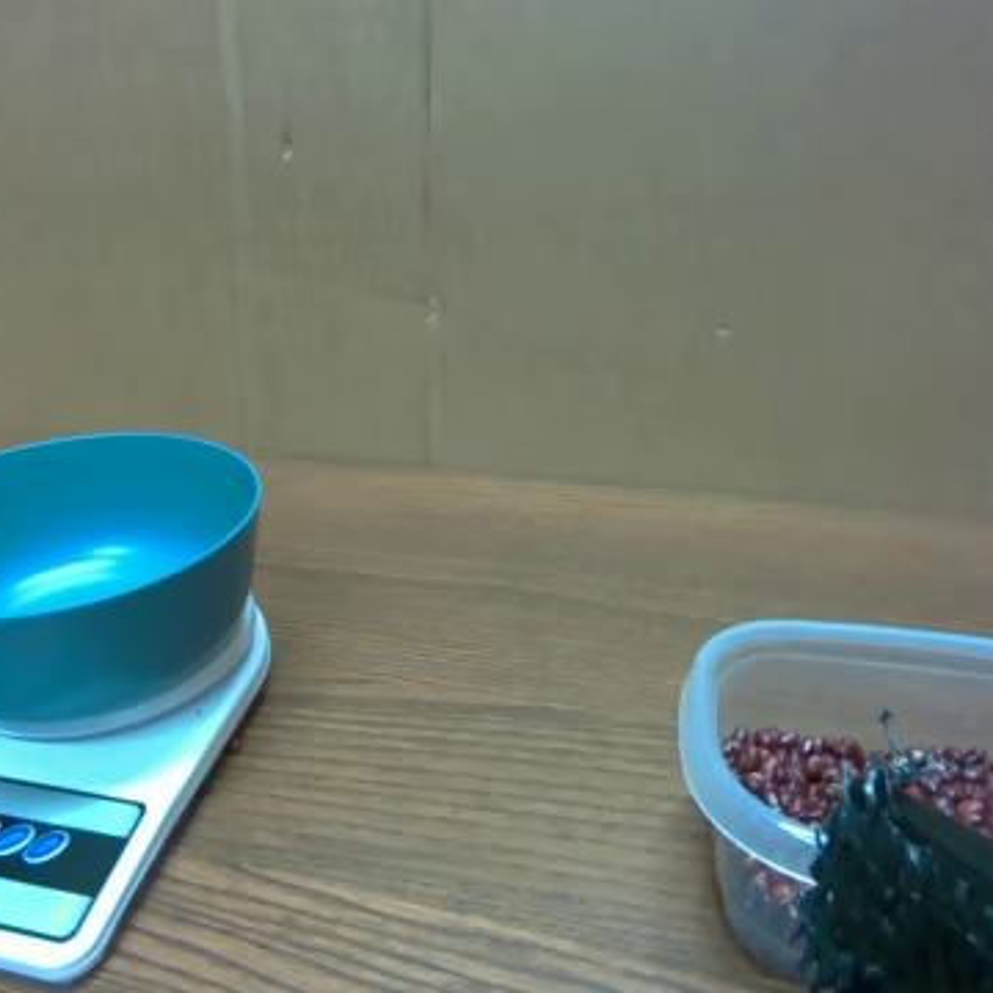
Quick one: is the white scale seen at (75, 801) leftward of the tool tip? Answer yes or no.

Yes

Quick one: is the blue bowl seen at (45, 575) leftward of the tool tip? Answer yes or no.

Yes

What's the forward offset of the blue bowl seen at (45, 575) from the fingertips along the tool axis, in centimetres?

30.5 cm

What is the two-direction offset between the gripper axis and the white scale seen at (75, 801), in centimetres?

Left 12.0 cm; down 17.0 cm

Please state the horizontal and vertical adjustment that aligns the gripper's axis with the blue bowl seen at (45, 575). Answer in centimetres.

Left 17.2 cm; down 14.5 cm

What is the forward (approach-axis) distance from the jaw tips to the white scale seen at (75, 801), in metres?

0.181 m

